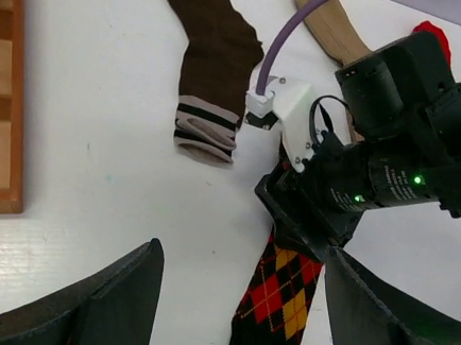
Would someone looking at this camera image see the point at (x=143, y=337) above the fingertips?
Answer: no
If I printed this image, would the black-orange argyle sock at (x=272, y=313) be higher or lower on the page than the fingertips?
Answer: lower
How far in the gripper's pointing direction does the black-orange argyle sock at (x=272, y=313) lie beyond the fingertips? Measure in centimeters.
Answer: about 11.3 cm
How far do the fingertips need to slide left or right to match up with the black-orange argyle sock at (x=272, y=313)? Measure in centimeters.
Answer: 1.8 cm to the right
